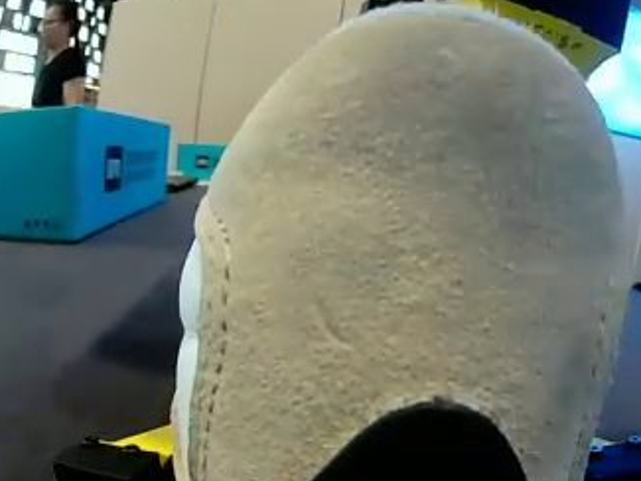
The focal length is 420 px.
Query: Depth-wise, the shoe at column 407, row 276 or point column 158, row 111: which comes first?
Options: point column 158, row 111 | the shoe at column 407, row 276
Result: the shoe at column 407, row 276
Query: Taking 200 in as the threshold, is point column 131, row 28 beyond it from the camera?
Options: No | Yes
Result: No
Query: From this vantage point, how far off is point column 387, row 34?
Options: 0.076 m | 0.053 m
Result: 0.053 m
